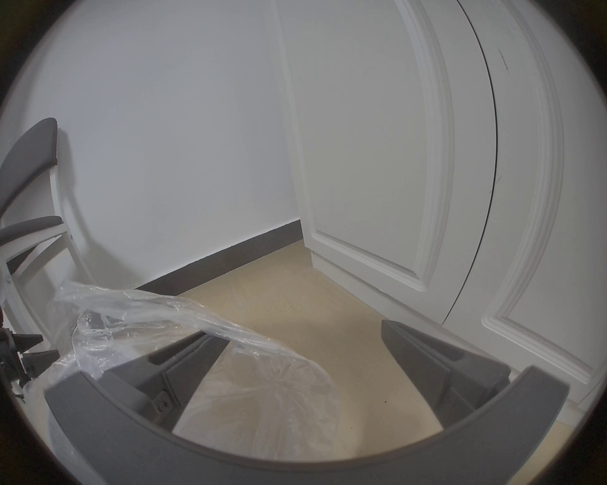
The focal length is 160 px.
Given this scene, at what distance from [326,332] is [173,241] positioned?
536 mm

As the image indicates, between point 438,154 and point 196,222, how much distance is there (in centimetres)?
61.3

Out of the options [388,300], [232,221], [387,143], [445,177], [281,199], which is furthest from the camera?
[281,199]

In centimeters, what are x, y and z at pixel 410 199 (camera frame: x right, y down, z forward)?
(13.9, -5.5, 18.5)

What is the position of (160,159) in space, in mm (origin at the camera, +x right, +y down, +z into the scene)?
(-425, -248, 357)

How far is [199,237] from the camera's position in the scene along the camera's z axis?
19.82 inches

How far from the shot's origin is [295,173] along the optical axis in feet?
1.275

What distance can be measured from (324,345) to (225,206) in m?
0.510

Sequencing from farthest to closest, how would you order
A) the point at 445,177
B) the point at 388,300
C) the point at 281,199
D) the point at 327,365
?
the point at 281,199 > the point at 388,300 > the point at 327,365 > the point at 445,177

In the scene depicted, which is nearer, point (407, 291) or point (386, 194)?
point (386, 194)

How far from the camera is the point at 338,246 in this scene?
367 mm

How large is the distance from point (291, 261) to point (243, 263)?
194 mm

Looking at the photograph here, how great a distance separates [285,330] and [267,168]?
1.728 feet

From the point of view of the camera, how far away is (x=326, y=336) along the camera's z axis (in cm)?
32.3

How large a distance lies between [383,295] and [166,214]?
0.640 metres

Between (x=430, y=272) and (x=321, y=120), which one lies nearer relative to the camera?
(x=430, y=272)

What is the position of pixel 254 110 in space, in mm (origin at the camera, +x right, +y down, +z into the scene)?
(-169, -457, 455)

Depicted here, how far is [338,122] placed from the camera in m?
0.221

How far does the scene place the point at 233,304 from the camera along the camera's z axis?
1.448 feet

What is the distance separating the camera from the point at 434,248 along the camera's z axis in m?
0.178

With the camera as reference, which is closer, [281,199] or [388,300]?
[388,300]

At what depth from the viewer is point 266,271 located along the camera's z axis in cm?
56.7

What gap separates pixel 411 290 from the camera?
9.04 inches
